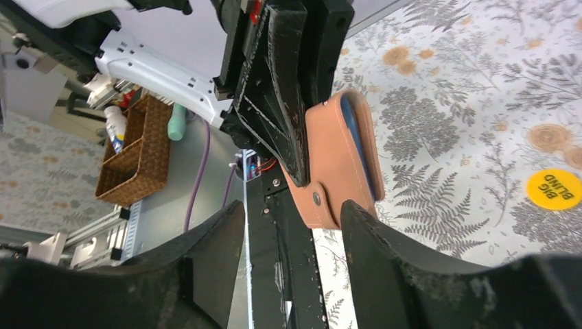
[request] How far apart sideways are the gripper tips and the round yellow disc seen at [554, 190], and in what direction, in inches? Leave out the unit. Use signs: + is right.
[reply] 11.6
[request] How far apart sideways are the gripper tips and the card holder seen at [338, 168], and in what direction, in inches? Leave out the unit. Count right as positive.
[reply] 1.1
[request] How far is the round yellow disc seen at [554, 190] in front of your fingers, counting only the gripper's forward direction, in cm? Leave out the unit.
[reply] 11.1
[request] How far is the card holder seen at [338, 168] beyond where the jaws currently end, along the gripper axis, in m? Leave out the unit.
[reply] 0.040
